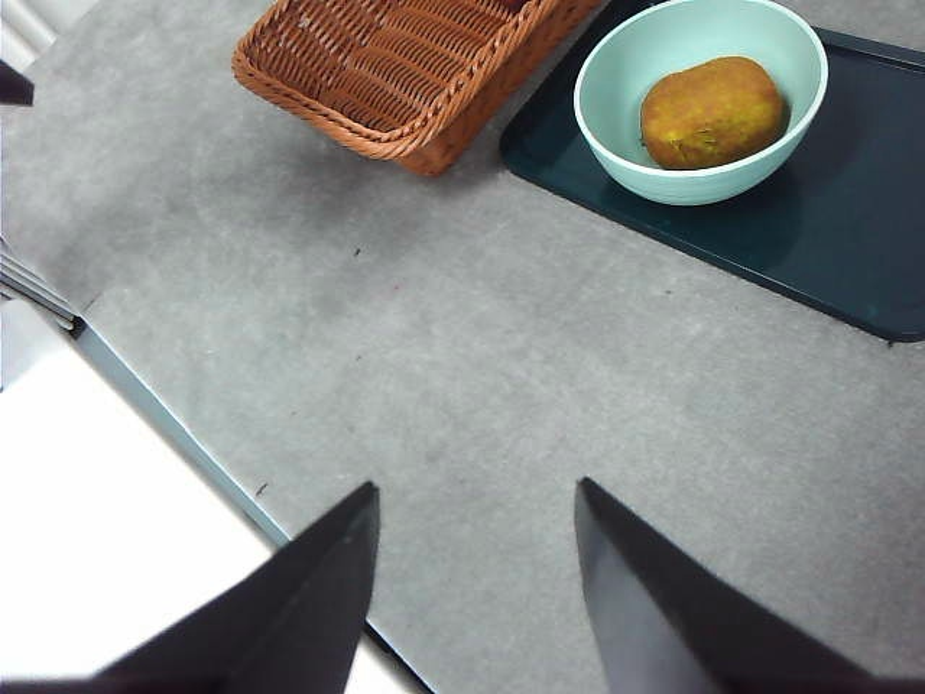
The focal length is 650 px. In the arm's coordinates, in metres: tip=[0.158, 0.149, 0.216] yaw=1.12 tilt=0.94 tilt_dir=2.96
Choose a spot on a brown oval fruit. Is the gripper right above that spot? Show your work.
Brown oval fruit: at (713, 112)
Where the gripper would land: (622, 626)
Gap right in the picture ≈ 0.077 m
Gap up in the picture ≈ 0.232 m
Picture right, in the arm's axes = (cos(yaw), sin(yaw)) = (cos(1.12), sin(1.12)) = (0.436, 0.900)
Picture up, in the arm's axes = (-sin(yaw), cos(yaw)) = (-0.900, 0.436)
Move = gap right · picture right + gap up · picture up = 0.077 · (0.436, 0.900) + 0.232 · (-0.900, 0.436) = (-0.175, 0.170) m
Target = tip + move = (0.158, 0.149) + (-0.175, 0.170) = (-0.017, 0.319) m
Length of the move = √((-0.175)² + 0.170²) = 0.244 m
Lined up (within 0.02 m)? 0.244 ≥ 0.02, so no
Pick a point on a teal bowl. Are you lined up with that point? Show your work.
Teal bowl: at (622, 123)
Where the gripper would land: (622, 626)
Gap right in the picture ≈ 0.032 m
Gap up in the picture ≈ 0.265 m
Picture right, in the arm's axes = (cos(yaw), sin(yaw)) = (cos(1.12), sin(1.12)) = (0.436, 0.900)
Picture up, in the arm's axes = (-sin(yaw), cos(yaw)) = (-0.900, 0.436)
Move = gap right · picture right + gap up · picture up = 0.032 · (0.436, 0.900) + 0.265 · (-0.900, 0.436) = (-0.225, 0.144) m
Target = tip + move = (0.158, 0.149) + (-0.225, 0.144) = (-0.067, 0.293) m
Length of the move = √((-0.225)² + 0.144²) = 0.267 m
Lined up (within 0.02 m)? 0.267 ≥ 0.02, so no
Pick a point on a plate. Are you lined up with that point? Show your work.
Plate: at (853, 232)
Where the gripper would land: (622, 626)
Gap right in the picture ≈ 0.134 m
Gap up in the picture ≈ 0.178 m
Picture right, in the arm's axes = (cos(yaw), sin(yaw)) = (cos(1.12), sin(1.12)) = (0.436, 0.900)
Picture up, in the arm's axes = (-sin(yaw), cos(yaw)) = (-0.900, 0.436)
Move = gap right · picture right + gap up · picture up = 0.134 · (0.436, 0.900) + 0.178 · (-0.900, 0.436) = (-0.102, 0.198) m
Target = tip + move = (0.158, 0.149) + (-0.102, 0.198) = (0.056, 0.347) m
Length of the move = √((-0.102)² + 0.198²) = 0.223 m
Lined up (within 0.02 m)? 0.223 ≥ 0.02, so no
